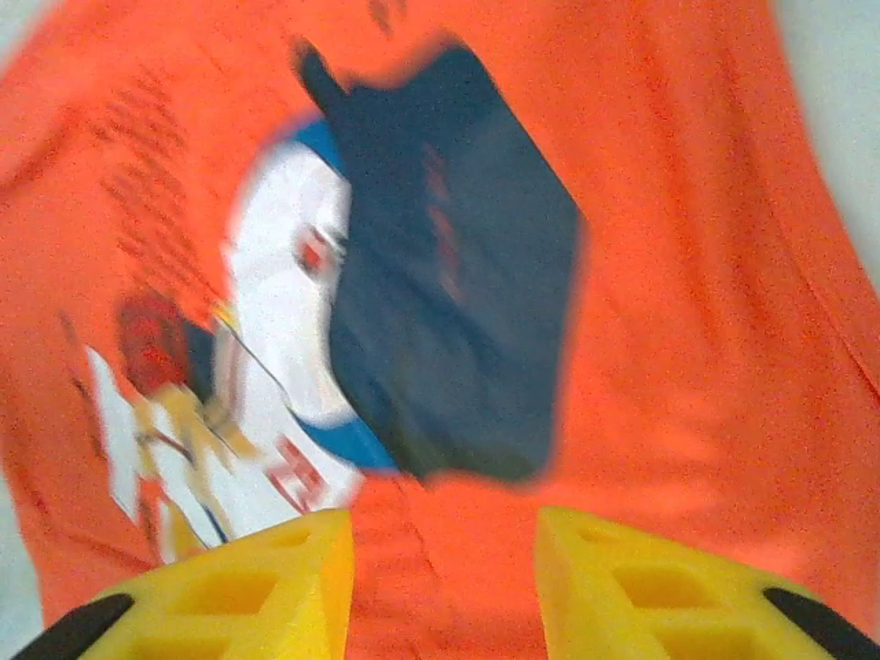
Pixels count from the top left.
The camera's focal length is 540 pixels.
Would the orange fabric located at 719,413 need to move right or left in this photo to end up aligned with the gripper?
A. right B. left
-> B
In the picture, would the t-shirt located at 457,267 be moved right or left to get to the orange fabric located at 719,413?
A. left B. right
-> B
Down or up in the picture: which way must the t-shirt located at 457,267 go to end up at the orange fabric located at 719,413?
A. down B. up
-> A
